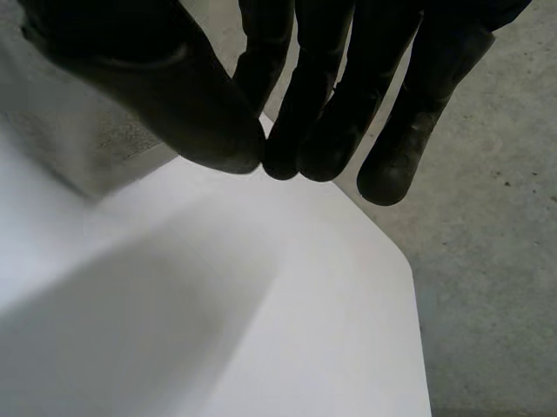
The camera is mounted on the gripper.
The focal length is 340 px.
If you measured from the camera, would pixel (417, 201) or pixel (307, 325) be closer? Pixel (307, 325).
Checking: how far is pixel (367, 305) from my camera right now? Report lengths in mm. 405mm.
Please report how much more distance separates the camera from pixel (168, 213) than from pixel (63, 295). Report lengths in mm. 93mm.
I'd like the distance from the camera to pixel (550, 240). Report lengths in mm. 574mm.
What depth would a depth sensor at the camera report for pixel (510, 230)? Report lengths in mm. 588mm.
